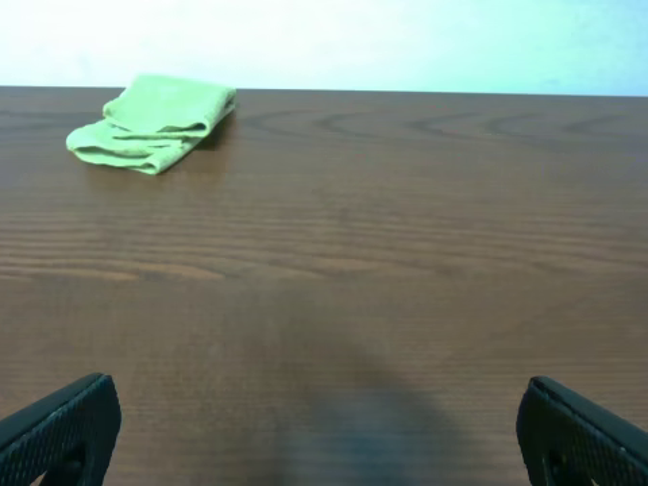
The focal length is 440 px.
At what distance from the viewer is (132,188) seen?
40.2cm

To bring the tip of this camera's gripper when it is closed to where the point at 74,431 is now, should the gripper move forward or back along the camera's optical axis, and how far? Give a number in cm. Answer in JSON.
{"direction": "back", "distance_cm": 1.7}

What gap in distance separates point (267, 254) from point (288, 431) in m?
0.14

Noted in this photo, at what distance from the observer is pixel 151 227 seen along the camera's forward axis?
362 mm

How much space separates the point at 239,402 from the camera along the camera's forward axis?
250 mm

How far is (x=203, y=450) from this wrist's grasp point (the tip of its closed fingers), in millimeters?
165

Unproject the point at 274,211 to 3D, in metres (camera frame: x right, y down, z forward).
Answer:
(-0.044, -0.028, 0.387)

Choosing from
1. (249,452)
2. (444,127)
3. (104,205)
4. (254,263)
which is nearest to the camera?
(249,452)

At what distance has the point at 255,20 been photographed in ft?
1.83

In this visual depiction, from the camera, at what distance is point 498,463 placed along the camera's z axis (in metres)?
0.23

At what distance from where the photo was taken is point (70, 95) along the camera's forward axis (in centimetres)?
54.5

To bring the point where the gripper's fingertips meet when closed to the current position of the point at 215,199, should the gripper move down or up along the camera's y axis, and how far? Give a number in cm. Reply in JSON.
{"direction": "up", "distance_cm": 7.4}

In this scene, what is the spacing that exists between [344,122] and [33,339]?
38.8 centimetres

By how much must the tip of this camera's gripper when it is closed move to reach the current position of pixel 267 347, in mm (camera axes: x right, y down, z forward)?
(-33, 33, 184)

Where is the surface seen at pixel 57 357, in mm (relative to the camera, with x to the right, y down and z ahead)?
(-164, 70, 264)

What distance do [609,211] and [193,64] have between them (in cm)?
51.9

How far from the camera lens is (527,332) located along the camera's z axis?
29.9 cm

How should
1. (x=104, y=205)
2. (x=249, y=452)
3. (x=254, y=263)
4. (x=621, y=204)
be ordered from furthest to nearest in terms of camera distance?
(x=621, y=204) → (x=104, y=205) → (x=254, y=263) → (x=249, y=452)

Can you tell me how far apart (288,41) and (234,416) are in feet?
1.61

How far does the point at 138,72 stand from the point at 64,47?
9.4 centimetres

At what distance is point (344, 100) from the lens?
574 millimetres

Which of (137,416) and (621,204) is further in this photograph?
(621,204)

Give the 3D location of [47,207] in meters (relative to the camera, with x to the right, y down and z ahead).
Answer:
(-0.240, -0.031, 0.374)

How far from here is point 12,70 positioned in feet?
1.86

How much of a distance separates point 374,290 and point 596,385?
150 millimetres

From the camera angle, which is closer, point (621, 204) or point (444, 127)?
point (621, 204)

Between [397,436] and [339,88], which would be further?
[339,88]
